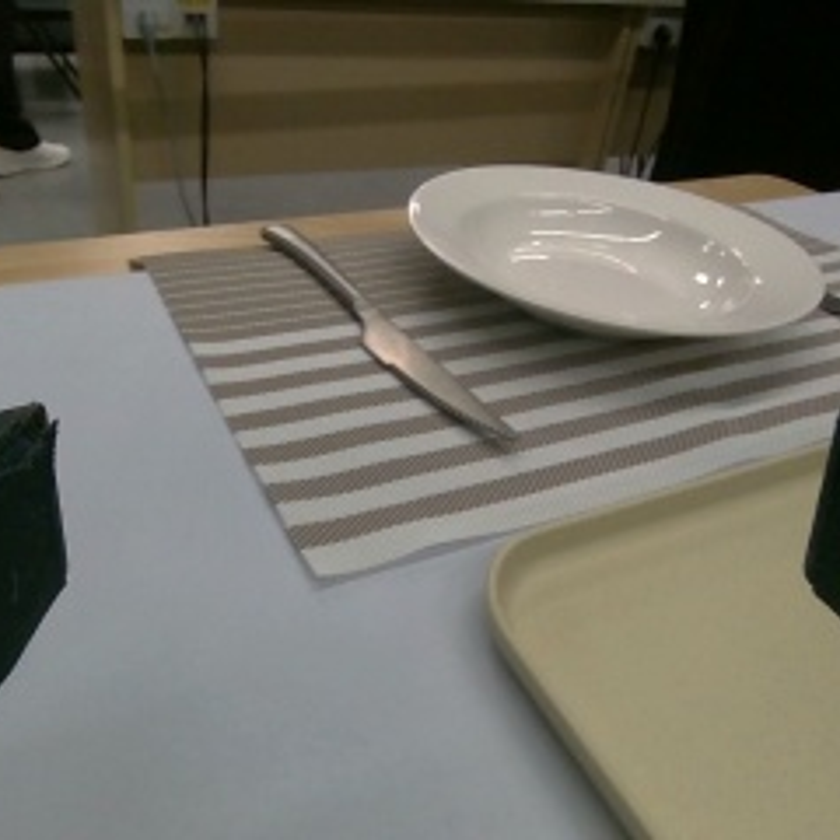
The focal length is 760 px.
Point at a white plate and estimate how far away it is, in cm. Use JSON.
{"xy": [617, 253], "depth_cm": 45.0}
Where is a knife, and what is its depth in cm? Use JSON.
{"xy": [393, 348], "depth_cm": 35.0}
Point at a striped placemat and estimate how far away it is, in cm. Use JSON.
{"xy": [638, 414], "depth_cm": 32.7}
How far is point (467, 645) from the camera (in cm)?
21.9
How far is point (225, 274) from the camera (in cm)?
40.5
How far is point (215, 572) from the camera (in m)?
0.236
